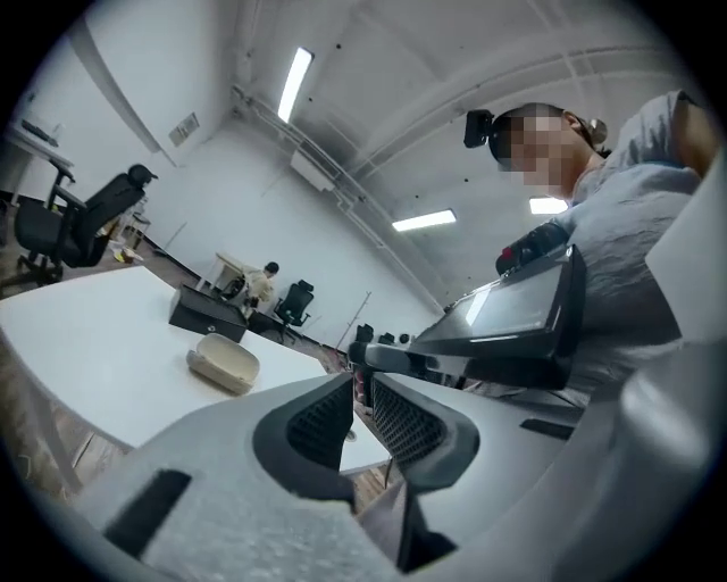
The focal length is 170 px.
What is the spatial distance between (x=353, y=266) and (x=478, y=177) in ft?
9.73

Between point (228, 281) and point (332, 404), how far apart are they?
11.880 feet

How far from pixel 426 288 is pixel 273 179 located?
15.380ft

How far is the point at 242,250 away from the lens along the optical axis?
2783mm

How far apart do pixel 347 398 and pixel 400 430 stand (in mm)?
37

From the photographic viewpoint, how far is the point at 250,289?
180.2 centimetres

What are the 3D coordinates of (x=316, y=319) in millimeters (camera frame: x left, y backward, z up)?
(1071, -3719, -672)

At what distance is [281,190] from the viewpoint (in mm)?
2914

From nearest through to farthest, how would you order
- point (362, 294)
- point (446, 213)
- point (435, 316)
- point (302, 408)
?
point (302, 408)
point (446, 213)
point (362, 294)
point (435, 316)

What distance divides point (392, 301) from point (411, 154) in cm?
346.4

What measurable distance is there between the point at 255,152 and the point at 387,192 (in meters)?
2.83

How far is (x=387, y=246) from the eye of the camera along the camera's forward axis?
374.0 cm

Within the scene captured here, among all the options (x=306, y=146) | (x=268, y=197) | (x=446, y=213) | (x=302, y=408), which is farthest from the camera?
(x=268, y=197)

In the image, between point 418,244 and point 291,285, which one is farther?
point 418,244

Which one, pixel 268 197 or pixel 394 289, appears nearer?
pixel 268 197

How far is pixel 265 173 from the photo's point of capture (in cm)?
268.7

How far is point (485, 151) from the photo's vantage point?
1.60 metres

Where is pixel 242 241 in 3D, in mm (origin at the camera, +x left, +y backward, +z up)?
(2276, -2752, 906)

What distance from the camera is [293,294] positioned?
122.58 inches

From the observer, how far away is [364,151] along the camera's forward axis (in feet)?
7.90

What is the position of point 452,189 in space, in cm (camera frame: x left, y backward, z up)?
(-147.0, -243.1, 167.9)

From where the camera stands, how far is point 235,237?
2675 millimetres

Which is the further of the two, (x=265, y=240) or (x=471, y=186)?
(x=265, y=240)
